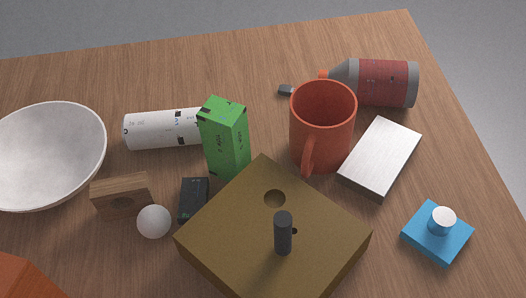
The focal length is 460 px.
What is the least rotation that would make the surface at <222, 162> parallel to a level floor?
90 degrees

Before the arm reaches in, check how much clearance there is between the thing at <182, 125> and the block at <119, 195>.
6.9 cm

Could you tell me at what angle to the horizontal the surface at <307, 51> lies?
0 degrees

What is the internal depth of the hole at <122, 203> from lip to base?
1.7 cm

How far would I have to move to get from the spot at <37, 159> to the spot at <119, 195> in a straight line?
18.7 cm

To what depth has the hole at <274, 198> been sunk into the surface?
1.0 cm

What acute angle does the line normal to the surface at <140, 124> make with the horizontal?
70 degrees

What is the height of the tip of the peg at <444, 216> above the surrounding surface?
2.6 cm

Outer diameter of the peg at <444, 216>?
2.8 cm

